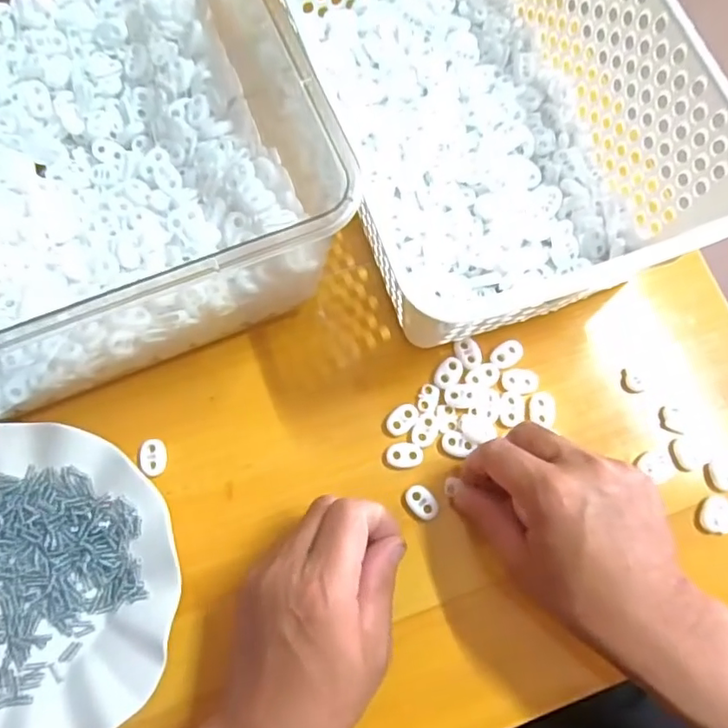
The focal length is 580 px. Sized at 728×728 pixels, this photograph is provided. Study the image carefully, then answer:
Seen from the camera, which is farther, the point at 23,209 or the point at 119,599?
the point at 23,209

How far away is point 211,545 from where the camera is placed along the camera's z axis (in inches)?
13.59

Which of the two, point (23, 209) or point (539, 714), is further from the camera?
point (23, 209)

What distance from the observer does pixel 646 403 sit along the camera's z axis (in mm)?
374

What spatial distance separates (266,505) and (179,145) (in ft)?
0.780

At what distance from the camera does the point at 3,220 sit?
14.15 inches

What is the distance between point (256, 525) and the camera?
1.154ft

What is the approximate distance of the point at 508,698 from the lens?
1.077ft

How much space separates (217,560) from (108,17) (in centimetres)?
36.1

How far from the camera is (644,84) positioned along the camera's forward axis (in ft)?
1.151

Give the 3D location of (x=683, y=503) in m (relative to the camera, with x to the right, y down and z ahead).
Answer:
(0.201, 0.088, 0.362)

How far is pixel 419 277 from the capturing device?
0.378 m

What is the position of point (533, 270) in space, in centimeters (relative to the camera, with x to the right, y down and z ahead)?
(11.3, -6.2, 38.3)

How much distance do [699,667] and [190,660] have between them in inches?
10.35

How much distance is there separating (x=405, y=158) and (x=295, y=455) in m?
0.213

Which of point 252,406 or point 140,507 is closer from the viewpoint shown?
point 140,507

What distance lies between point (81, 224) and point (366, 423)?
0.221 meters

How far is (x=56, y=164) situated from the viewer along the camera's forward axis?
38.8 centimetres

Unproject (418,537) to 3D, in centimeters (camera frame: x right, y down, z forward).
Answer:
(3.3, 10.5, 34.8)

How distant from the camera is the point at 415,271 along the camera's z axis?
0.379 metres

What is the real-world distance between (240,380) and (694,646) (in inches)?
11.14
